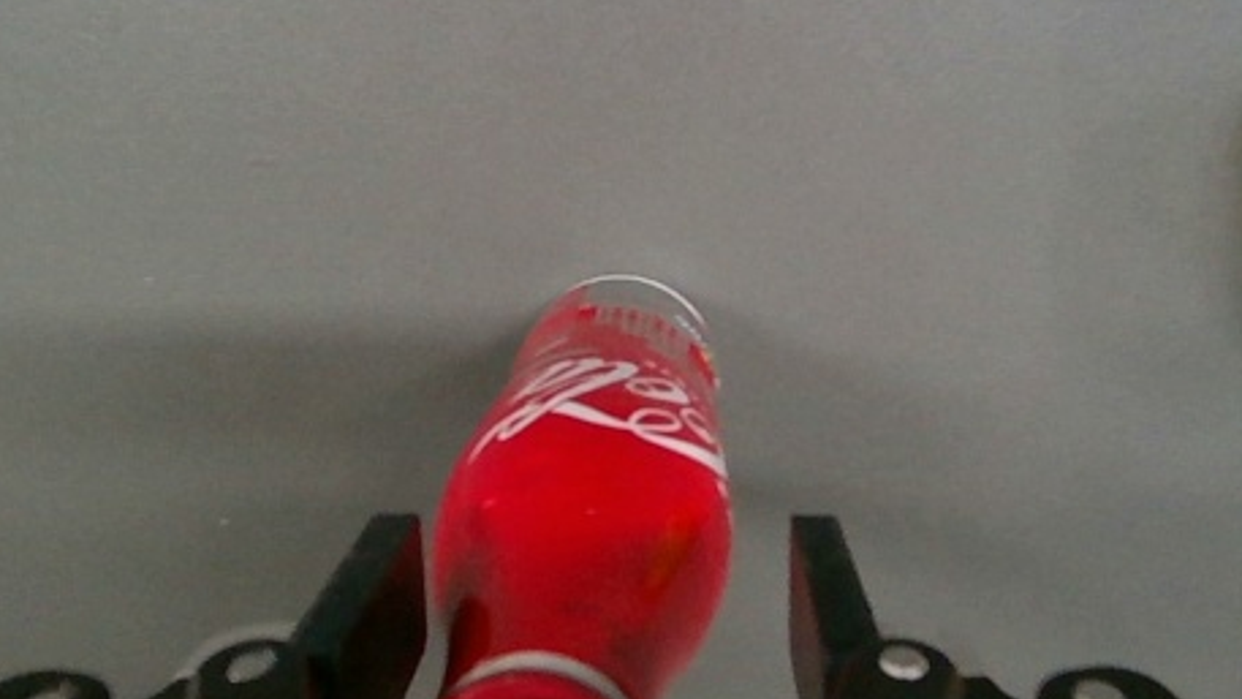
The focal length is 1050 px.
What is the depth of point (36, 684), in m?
0.101
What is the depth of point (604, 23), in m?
0.279
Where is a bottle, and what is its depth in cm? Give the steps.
Location: (580, 537)
Edge pixels: (434, 554), (718, 599)
Size in pixels = √((718 - 434)² + (599 - 554)²) = 288 px
Actual size ≈ 4.2 cm
Depth = focal length · actual size / size in pixels = 1050 · 4.2 / 288 = 15.3 cm
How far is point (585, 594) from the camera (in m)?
0.134
